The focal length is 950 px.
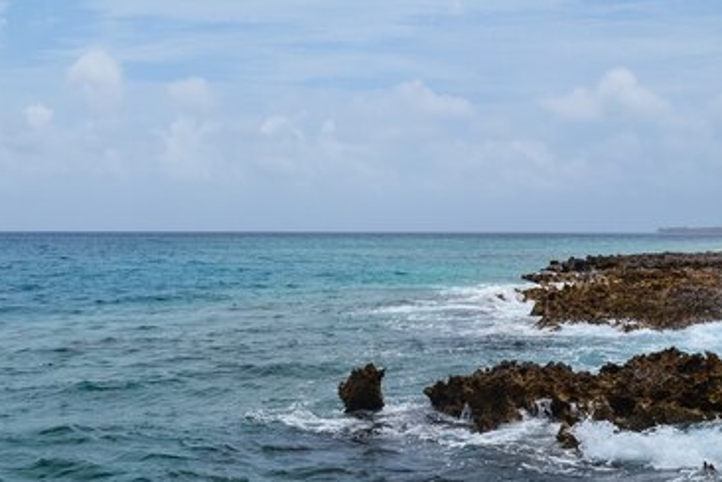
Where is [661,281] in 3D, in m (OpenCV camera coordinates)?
(13.33, 1.79, 43.40)

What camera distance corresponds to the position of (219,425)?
19778 mm

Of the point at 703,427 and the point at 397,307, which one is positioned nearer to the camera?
the point at 703,427

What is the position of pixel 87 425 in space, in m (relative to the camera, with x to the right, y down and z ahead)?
(-5.73, 3.87, 19.64)

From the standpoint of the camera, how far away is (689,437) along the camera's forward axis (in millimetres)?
17240

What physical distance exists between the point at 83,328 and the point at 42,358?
26.8 ft

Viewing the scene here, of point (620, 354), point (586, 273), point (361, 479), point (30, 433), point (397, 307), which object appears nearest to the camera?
point (361, 479)

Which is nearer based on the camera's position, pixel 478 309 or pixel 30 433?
pixel 30 433

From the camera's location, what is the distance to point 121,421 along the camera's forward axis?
20.2 meters

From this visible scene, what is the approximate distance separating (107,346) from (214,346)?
12.2 ft

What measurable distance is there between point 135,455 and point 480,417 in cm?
674

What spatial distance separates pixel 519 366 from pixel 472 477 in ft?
22.7

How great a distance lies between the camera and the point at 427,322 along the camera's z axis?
39329 mm

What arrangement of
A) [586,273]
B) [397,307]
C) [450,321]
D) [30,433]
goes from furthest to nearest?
[586,273]
[397,307]
[450,321]
[30,433]

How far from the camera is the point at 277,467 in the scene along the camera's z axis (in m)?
16.3

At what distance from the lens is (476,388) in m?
19.6

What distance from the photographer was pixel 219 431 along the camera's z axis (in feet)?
63.1

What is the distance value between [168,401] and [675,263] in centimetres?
4274

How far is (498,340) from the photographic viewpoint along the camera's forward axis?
3280 cm

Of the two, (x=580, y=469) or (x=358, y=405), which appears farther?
(x=358, y=405)

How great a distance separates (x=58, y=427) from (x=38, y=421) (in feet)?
2.88

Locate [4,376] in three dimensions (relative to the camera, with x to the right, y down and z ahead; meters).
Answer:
(-9.92, 3.78, 25.91)

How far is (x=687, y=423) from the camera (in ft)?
58.8
